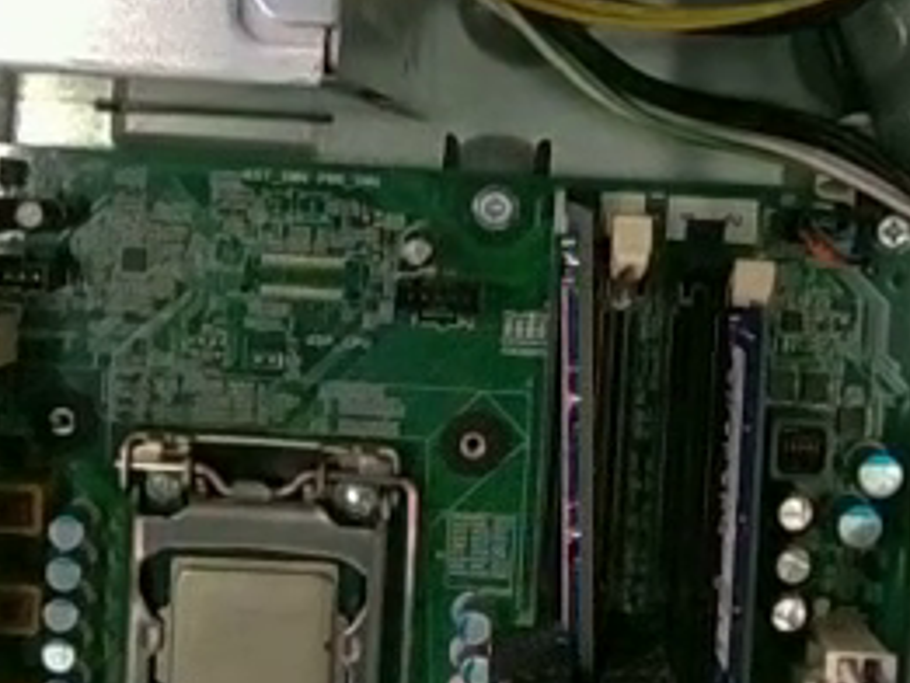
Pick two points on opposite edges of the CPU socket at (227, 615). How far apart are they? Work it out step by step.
Real span ≈ 4.6 cm
Edges: (131, 614), (389, 619)
Span in pixels = √((389 - 131)² + (619 - 614)²) = 258 px
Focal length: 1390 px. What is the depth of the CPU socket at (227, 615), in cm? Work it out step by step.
Distance = focal length × real span / span in pixels = 1390 × 4.6 / 258 = 24.8 cm
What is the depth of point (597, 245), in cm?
24.7
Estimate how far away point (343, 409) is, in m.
0.251
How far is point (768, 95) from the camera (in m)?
0.257
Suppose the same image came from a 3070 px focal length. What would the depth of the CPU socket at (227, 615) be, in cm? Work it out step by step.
Distance = focal length × real span / span in pixels = 3070 × 4.6 / 258 = 54.7 cm
